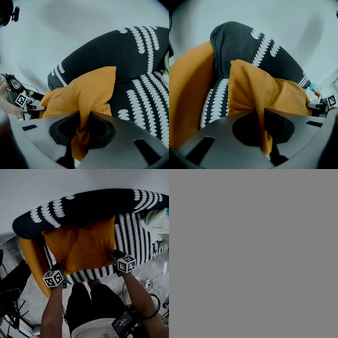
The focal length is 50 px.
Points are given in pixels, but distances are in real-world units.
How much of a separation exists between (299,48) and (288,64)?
0.576 ft

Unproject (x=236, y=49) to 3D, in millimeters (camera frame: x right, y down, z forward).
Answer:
(-81, -162, 201)

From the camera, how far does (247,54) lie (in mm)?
221

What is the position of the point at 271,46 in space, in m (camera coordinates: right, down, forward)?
(0.086, -0.203, 0.211)

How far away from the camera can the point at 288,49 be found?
254mm

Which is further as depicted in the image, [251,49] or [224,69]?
[224,69]

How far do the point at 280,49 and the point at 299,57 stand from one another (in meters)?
0.243

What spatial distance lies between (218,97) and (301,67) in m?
0.708

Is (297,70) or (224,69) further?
(297,70)

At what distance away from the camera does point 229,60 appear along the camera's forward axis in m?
0.226

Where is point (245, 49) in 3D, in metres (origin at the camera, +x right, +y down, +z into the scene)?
(-0.039, -0.164, 0.209)

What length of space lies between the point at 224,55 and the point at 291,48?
16.65 inches

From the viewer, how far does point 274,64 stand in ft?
0.900

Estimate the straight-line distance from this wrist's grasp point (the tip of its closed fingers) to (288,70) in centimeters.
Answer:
36.0

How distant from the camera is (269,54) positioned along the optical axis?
0.235 m

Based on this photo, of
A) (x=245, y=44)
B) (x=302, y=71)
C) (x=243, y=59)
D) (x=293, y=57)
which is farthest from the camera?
(x=302, y=71)

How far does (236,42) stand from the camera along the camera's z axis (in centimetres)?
18.2

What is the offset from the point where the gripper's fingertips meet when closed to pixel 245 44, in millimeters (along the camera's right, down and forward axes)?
(-67, -238, 85)

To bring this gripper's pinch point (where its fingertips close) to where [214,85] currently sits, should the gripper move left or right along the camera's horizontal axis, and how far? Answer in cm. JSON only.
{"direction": "left", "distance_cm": 23.6}

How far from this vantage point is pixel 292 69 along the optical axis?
31.3cm

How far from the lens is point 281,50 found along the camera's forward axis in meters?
0.230

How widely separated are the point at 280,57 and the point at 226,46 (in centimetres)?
29.2

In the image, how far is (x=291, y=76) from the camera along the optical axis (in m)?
0.357

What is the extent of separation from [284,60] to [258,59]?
18.0cm

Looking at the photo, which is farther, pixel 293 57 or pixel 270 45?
pixel 293 57

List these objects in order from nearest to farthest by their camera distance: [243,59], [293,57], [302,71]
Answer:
[243,59]
[293,57]
[302,71]
